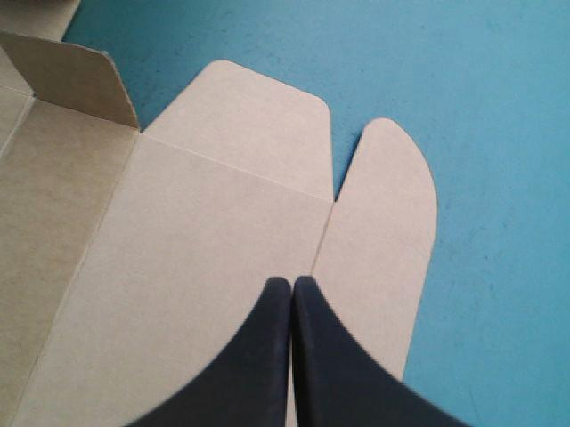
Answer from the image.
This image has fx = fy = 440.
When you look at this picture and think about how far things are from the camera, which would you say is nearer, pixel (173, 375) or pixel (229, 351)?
pixel (229, 351)

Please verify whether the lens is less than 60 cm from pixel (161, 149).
yep

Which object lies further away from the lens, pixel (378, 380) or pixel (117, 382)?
pixel (117, 382)

